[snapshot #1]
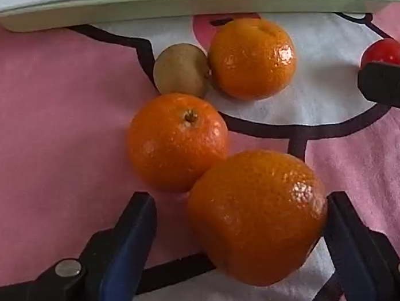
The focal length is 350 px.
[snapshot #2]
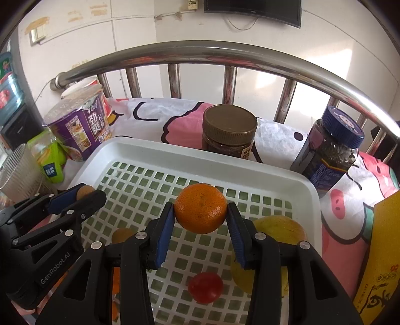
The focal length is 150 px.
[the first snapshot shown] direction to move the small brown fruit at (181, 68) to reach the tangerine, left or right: right
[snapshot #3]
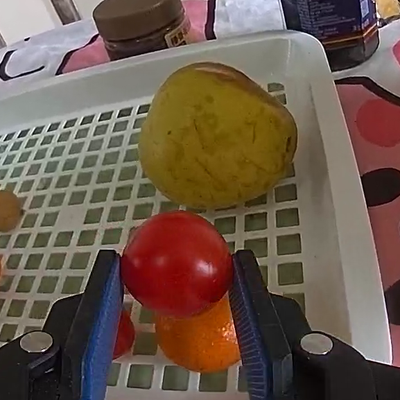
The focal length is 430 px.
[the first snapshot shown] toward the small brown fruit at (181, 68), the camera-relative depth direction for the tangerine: farther
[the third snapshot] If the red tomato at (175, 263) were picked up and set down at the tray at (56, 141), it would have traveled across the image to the left.
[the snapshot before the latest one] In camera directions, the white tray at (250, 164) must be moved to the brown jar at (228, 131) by 27 millimeters to the left, 36 millimeters up and 9 millimeters back.
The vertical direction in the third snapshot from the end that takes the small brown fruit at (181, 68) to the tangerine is down.
